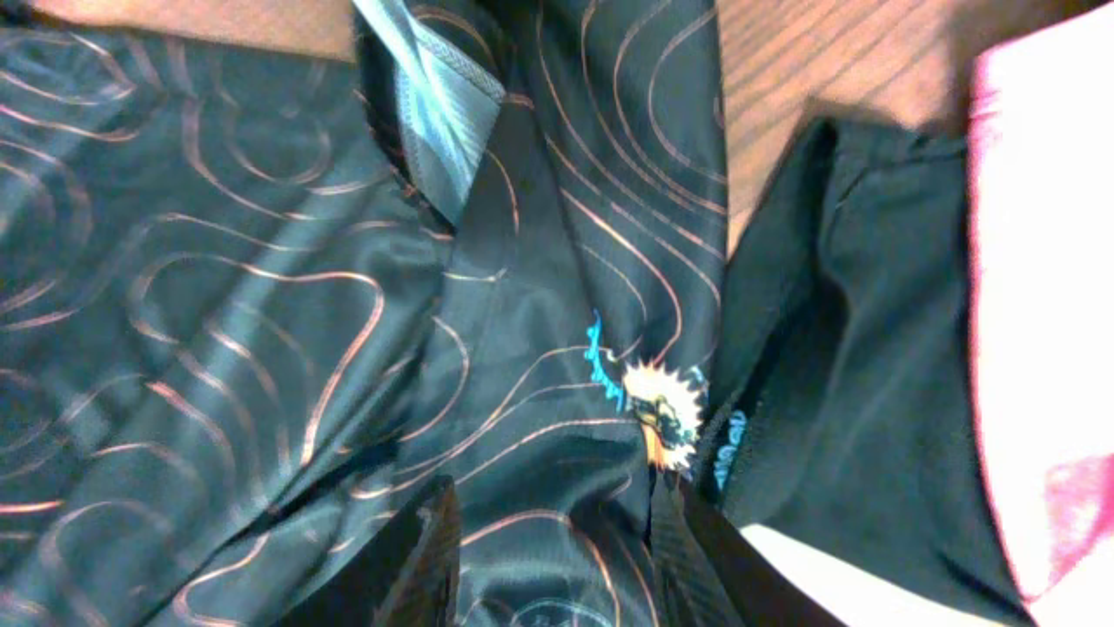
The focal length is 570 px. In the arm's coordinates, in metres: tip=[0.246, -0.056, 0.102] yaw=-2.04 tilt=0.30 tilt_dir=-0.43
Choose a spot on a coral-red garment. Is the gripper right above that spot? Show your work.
Coral-red garment: at (1041, 131)
Spot straight below the gripper: (556, 378)
Error right in the picture ≈ 0.150 m
Error up in the picture ≈ 0.080 m
Picture right, in the arm's axes = (cos(yaw), sin(yaw)) = (cos(-2.04), sin(-2.04)) = (-0.452, -0.892)
Picture up, in the arm's axes = (-sin(yaw), cos(yaw)) = (0.892, -0.452)
Move = error right · picture right + error up · picture up = 0.150 · (-0.452, -0.892) + 0.080 · (0.892, -0.452) = (0.004, -0.170) m
New position = tip + move = (0.246, -0.056) + (0.004, -0.170) = (0.250, -0.226) m
Distance to move = √(0.004² + (-0.170)²) = 0.170 m
Lined up (within 0.02 m)? 0.170 ≥ 0.02, so no
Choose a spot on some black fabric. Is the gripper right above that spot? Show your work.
Black fabric: at (841, 359)
Spot straight below the gripper: (556, 378)
Error right in the picture ≈ 0.092 m
Error up in the picture ≈ 0.009 m
Picture right, in the arm's axes = (cos(yaw), sin(yaw)) = (cos(-2.04), sin(-2.04)) = (-0.452, -0.892)
Picture up, in the arm's axes = (-sin(yaw), cos(yaw)) = (0.892, -0.452)
Move = error right · picture right + error up · picture up = 0.092 · (-0.452, -0.892) + 0.009 · (0.892, -0.452) = (-0.034, -0.086) m
New position = tip + move = (0.246, -0.056) + (-0.034, -0.086) = (0.212, -0.142) m
Distance to move = √((-0.034)² + (-0.086)²) = 0.092 m
Lined up (within 0.02 m)? 0.092 ≥ 0.02, so no
